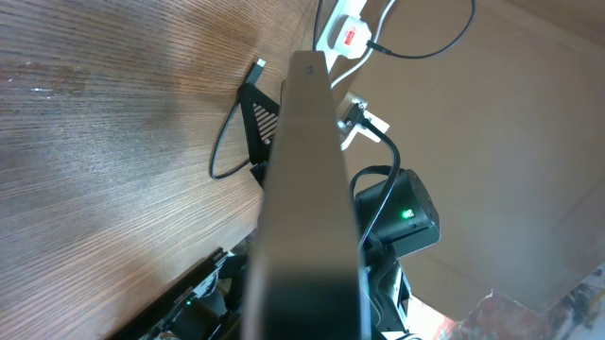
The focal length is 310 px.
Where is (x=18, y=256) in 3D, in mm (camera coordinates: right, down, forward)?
(-178, 54, 189)

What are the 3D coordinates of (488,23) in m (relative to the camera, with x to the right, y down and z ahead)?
(0.439, -0.351, 0.720)

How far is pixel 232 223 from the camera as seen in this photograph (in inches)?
23.13

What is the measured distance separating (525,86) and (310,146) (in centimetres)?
86.1

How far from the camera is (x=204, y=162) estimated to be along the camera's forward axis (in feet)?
1.111

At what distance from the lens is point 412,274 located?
3.014ft

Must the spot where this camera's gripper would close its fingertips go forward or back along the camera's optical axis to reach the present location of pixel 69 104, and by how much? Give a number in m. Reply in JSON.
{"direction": "forward", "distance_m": 0.066}

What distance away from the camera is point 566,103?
0.704m

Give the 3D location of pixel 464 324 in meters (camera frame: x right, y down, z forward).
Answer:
(1.251, 1.194, 2.354)

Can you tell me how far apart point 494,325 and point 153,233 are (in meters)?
2.753

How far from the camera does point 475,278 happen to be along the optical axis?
0.863 meters

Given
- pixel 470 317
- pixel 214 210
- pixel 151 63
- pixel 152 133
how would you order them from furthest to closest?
pixel 470 317 → pixel 214 210 → pixel 152 133 → pixel 151 63

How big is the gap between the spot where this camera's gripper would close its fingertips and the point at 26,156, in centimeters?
16.1

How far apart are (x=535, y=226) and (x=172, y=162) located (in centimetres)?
89.0

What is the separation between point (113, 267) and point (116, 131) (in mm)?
166

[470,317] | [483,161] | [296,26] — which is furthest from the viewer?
[470,317]

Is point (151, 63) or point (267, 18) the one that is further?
point (267, 18)

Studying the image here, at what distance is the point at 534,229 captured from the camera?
2.579 ft

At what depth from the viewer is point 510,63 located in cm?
72.1

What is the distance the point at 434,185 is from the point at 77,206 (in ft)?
2.662

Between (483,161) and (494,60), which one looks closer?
(494,60)

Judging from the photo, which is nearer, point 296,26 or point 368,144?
point 296,26

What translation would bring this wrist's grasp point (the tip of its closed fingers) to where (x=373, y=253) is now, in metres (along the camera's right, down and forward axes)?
(0.069, 0.046, 0.200)

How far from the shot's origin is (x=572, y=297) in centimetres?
210.4

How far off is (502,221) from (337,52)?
26.73 inches

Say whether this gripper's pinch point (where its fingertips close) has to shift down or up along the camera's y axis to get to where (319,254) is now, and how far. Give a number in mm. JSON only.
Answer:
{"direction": "up", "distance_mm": 20}

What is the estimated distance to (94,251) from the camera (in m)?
0.254
